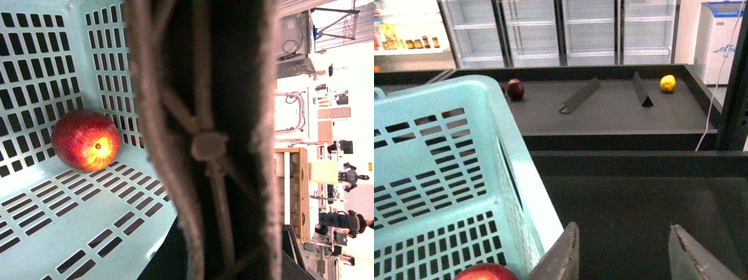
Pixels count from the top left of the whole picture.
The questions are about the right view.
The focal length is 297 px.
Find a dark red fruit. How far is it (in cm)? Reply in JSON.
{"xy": [514, 89], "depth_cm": 127.1}
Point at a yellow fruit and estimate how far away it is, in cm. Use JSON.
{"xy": [668, 83], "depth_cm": 131.6}
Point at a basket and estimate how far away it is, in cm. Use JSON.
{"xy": [428, 158], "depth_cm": 36.4}
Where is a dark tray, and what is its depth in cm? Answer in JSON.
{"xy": [733, 209], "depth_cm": 69.3}
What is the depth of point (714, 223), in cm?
65.7
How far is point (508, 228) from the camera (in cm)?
40.7
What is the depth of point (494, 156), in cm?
38.5
